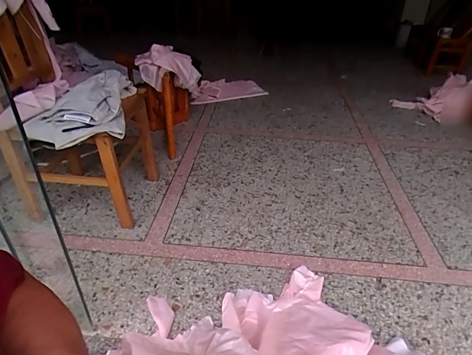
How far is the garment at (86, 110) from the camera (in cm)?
109.8
